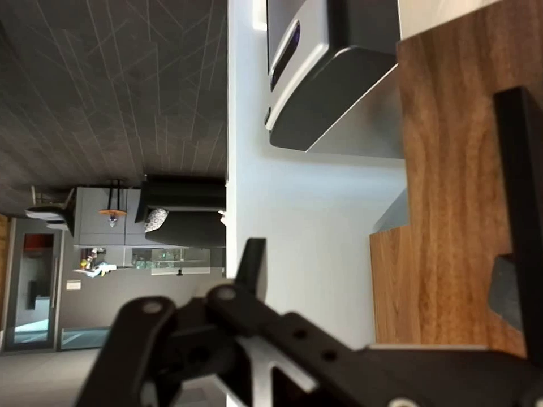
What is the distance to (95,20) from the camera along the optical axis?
245.9cm

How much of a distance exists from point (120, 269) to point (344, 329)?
256.17 inches

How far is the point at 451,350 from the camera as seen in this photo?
9.3 centimetres

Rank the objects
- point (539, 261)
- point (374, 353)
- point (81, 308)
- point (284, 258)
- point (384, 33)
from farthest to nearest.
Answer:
1. point (81, 308)
2. point (284, 258)
3. point (384, 33)
4. point (539, 261)
5. point (374, 353)

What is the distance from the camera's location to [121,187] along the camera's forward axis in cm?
579.3

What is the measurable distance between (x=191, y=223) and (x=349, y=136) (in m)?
4.928

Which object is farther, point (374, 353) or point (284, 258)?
point (284, 258)

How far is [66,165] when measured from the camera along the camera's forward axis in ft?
16.139

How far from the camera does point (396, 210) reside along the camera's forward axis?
3.189 feet

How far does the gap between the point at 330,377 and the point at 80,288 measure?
299.16 inches

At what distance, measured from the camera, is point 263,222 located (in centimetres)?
90.2

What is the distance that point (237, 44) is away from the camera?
97.2 centimetres

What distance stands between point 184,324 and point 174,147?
14.650 feet

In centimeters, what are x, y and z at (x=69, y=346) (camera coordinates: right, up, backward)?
(-316.9, -225.8, -677.0)

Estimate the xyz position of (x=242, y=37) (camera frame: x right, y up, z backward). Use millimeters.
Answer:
(-67, 389, -975)

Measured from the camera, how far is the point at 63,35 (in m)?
2.604

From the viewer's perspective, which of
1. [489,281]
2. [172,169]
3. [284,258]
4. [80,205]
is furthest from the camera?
[80,205]

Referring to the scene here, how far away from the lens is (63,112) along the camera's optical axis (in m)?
3.624

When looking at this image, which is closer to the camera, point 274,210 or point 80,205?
point 274,210

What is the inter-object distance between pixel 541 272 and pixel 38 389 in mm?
5668

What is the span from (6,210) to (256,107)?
7.351 meters

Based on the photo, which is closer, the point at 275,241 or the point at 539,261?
the point at 539,261

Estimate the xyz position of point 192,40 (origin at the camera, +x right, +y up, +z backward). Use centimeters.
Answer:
(-49.1, 102.5, -264.6)
